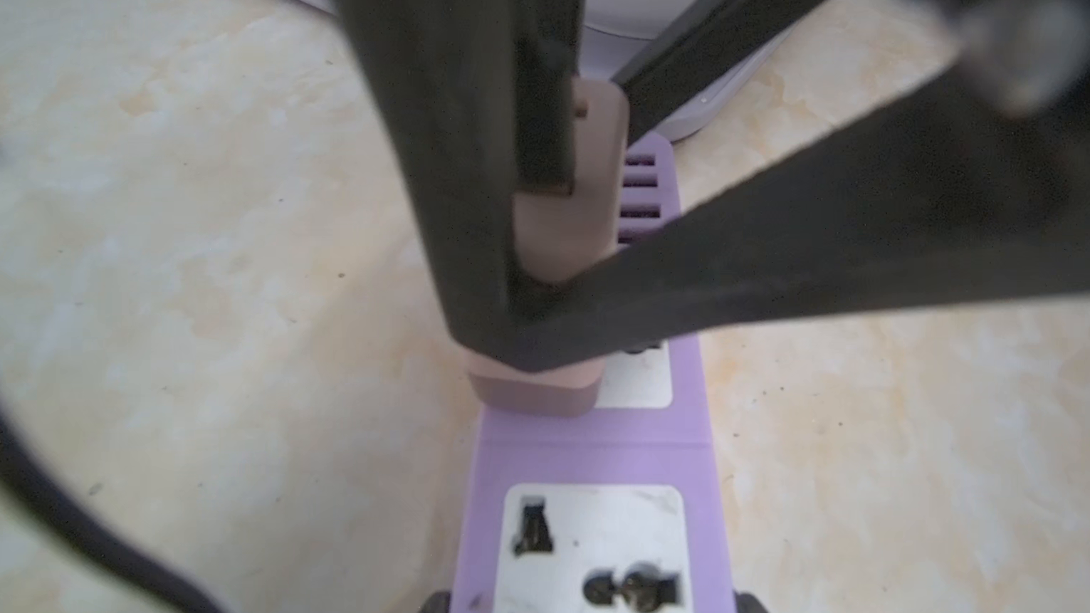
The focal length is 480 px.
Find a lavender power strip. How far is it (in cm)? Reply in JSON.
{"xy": [625, 443], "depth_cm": 9.0}
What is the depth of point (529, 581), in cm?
7.8
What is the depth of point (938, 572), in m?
0.111
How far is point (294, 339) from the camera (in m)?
0.137
